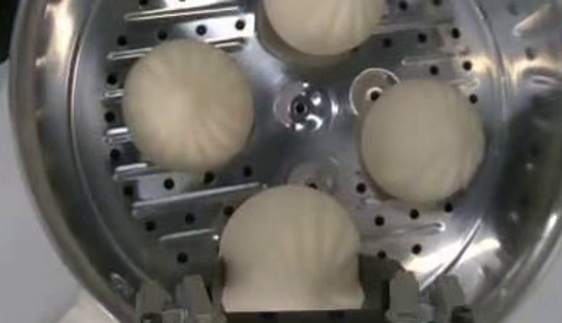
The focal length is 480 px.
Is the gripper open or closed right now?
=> It's open, with its fingers apart on either side of the nearest bun.
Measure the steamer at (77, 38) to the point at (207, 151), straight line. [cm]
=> ~10.7 cm.
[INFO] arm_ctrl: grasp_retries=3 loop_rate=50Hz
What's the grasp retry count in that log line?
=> 3 retries
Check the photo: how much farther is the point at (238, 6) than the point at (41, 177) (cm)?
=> ~8.9 cm.
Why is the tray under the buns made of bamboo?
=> It isn't bamboo, it's shiny metal with holes in it.
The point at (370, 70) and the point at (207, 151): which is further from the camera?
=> The point at (370, 70).
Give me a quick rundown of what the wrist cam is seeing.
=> The camera is looking down into a round, shiny metal steamer tray with holes and raised slots. Four pale, pleated buns sit around its center, with one cut off by the top of the frame. The gripper is at the bottom edge, right by the nearest bun.
